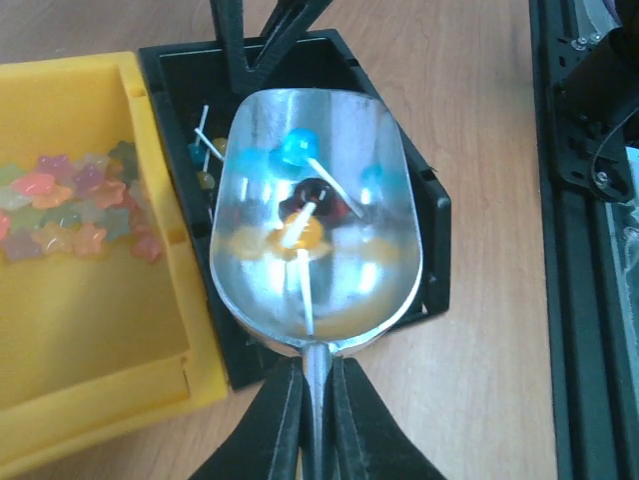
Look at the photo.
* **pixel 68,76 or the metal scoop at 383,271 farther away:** pixel 68,76
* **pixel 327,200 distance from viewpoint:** 13 centimetres
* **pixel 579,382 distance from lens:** 25 centimetres
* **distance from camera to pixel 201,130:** 25 centimetres
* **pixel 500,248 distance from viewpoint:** 29 centimetres
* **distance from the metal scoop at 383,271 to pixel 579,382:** 22 centimetres
